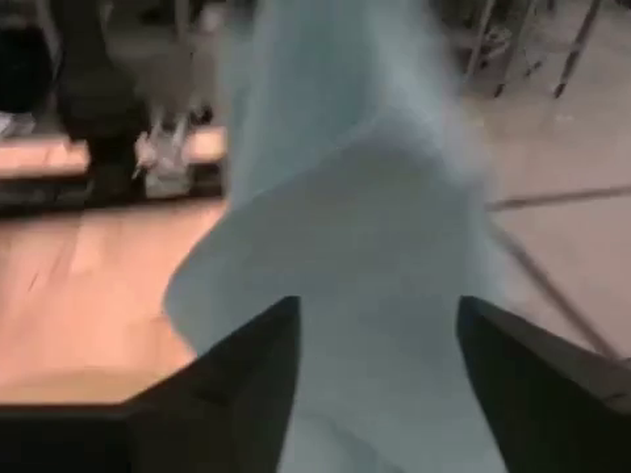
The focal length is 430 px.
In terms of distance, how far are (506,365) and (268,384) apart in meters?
0.045

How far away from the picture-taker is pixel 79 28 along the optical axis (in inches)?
15.84

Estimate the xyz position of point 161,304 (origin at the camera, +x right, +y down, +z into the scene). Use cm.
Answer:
(-14.7, 6.5, 41.3)

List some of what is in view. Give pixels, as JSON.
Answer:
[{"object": "cloth", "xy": [337, 197]}]

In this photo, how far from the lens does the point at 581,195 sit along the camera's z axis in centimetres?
211.7

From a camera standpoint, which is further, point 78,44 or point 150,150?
point 150,150

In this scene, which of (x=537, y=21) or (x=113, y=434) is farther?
(x=537, y=21)

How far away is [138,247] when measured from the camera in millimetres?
472

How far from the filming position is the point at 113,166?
0.488 meters

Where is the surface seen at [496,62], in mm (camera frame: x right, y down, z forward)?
(1411, -1359, 3233)

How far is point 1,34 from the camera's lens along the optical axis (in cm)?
215.6

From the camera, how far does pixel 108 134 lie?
1.501ft

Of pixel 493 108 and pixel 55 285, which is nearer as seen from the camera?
pixel 55 285

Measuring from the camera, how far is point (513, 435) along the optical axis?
78 millimetres

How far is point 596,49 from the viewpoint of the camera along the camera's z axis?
4.116m

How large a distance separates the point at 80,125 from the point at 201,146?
221 mm

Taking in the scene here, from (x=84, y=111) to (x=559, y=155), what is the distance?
262.6cm

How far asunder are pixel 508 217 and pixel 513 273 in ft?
1.281
